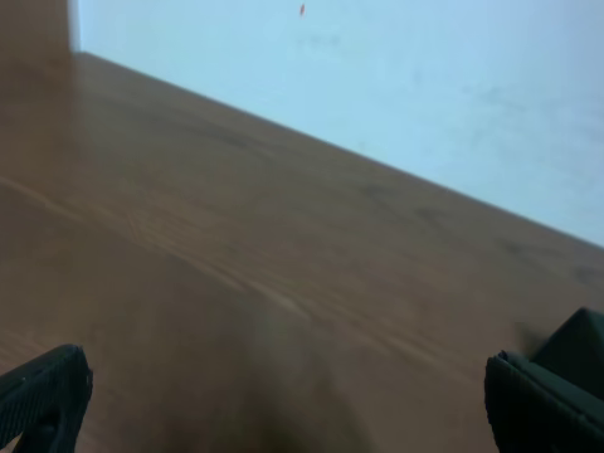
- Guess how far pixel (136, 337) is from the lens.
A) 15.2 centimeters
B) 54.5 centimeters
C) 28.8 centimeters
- C
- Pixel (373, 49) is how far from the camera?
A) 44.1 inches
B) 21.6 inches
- B
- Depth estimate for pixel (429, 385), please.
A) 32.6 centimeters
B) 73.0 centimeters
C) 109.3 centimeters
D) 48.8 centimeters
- A
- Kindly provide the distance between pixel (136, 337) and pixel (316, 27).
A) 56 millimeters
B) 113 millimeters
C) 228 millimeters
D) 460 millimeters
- D
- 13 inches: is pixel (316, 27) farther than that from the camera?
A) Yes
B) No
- A
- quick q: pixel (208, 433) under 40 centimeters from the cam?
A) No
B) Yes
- B
